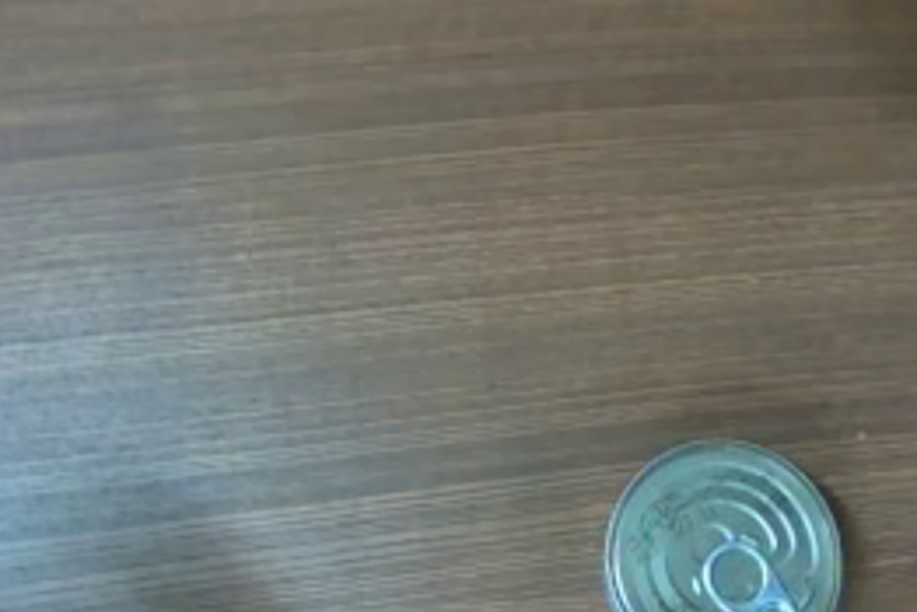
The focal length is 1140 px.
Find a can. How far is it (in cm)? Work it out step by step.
Pixel: (722, 561)
Edges: (607, 563), (841, 563)
Size in pixels = 841 - 607 = 234 px
Real size ~ 7.5 cm
Distance from the camera = focal length * real size / size in pixels = 1140 * 7.5 / 234 = 36.5 cm
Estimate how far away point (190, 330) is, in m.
0.41
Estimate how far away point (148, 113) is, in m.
0.43
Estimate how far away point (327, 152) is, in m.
0.43
